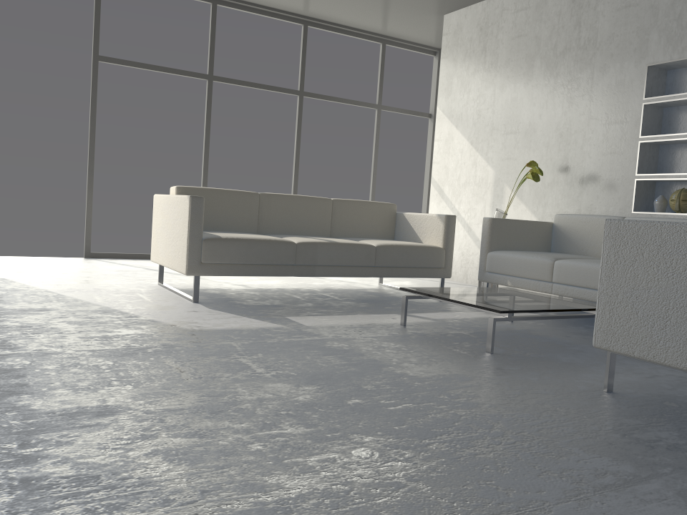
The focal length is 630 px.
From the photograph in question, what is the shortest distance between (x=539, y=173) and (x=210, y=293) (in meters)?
2.48

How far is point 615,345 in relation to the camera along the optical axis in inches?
81.7

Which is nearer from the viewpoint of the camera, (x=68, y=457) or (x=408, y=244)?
(x=68, y=457)

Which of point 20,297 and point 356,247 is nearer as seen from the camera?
point 20,297

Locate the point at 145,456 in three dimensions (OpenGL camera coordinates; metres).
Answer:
(-0.43, -0.43, -1.37)

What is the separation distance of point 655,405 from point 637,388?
0.21m

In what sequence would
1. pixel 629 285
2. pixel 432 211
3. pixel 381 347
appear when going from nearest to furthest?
pixel 629 285
pixel 381 347
pixel 432 211

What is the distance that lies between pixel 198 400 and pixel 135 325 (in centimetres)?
113

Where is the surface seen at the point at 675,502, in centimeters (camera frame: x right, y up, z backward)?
(69, -51, -132)

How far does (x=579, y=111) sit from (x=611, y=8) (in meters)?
0.72

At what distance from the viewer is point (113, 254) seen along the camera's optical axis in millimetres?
5707

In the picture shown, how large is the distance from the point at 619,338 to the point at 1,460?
70.0 inches

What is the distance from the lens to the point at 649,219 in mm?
3917

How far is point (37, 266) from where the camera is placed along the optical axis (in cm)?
473

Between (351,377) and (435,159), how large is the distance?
4.27 m

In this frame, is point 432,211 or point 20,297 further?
point 432,211

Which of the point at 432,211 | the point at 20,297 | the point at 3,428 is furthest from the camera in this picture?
the point at 432,211

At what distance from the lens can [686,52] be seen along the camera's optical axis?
3.98m

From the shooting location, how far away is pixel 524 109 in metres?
5.14

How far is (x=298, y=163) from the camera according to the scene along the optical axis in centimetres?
654

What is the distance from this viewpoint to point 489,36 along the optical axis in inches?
217

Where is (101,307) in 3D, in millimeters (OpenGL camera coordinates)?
(-1204, -251, -3156)

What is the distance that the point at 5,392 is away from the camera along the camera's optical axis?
174 cm
